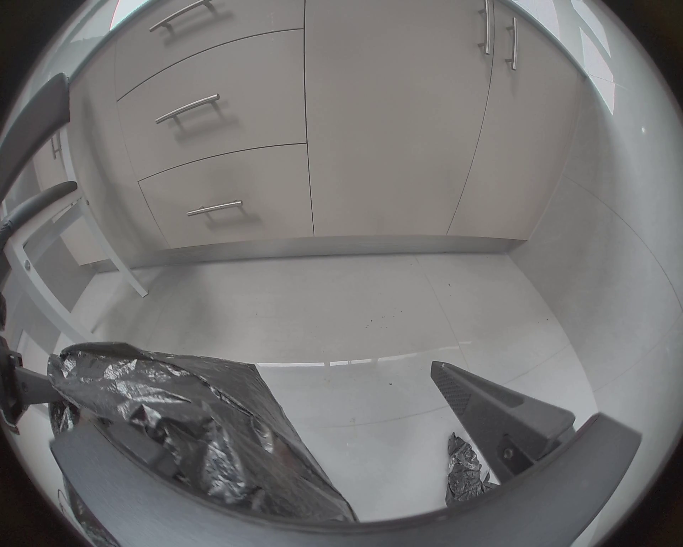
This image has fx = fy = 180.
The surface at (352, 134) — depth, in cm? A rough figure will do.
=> Approx. 30 centimetres.
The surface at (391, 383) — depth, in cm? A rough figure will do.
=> Approx. 32 centimetres.
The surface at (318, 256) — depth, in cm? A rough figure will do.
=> Approx. 58 centimetres.
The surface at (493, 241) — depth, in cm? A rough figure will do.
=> Approx. 59 centimetres.
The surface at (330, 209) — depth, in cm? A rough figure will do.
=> Approx. 41 centimetres.
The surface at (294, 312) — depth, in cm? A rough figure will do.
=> Approx. 43 centimetres.
